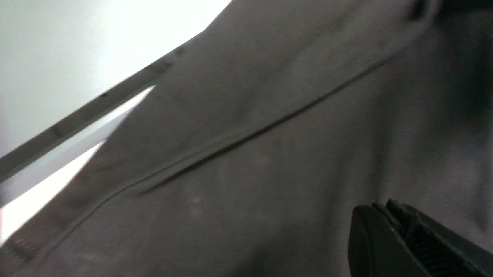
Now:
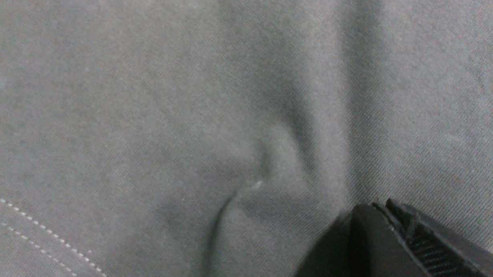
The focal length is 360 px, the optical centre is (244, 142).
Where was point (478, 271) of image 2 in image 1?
on the gripper
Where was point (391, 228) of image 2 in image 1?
on the gripper
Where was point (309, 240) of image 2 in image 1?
out of view
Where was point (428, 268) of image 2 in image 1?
on the gripper
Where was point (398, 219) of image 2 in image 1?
on the gripper
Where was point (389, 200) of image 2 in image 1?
on the gripper
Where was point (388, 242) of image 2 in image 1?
on the gripper
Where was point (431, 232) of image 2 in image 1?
on the gripper
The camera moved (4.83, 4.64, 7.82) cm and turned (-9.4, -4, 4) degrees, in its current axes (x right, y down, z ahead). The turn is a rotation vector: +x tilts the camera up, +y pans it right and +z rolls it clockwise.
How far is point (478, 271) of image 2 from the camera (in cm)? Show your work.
Match in image 1: it moves with the camera, so can't triangulate
Depth by eye ≈ 8.4 cm
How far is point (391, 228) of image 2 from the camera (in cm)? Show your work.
Match in image 1: it moves with the camera, so can't triangulate
Depth by eye ≈ 10.0 cm
